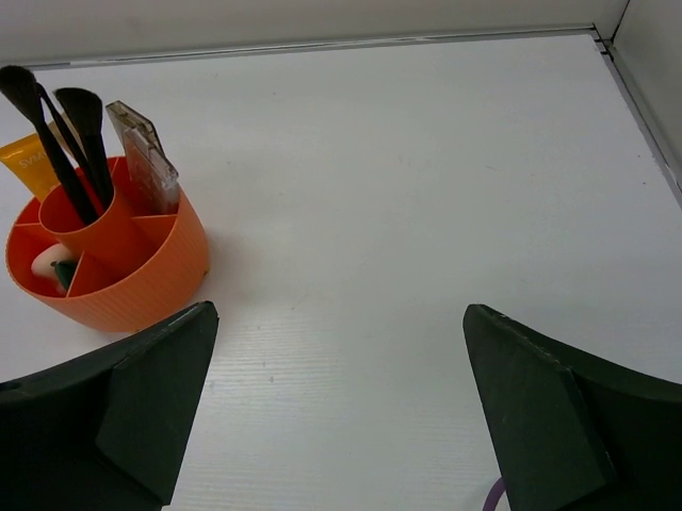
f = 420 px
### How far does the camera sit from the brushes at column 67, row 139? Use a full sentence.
The range from the camera to the brushes at column 67, row 139 is 321 mm.

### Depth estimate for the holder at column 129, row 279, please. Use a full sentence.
Seen from the camera, the holder at column 129, row 279 lies at a depth of 317 mm.

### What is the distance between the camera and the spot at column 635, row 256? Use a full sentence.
The camera is separated from the spot at column 635, row 256 by 392 mm.

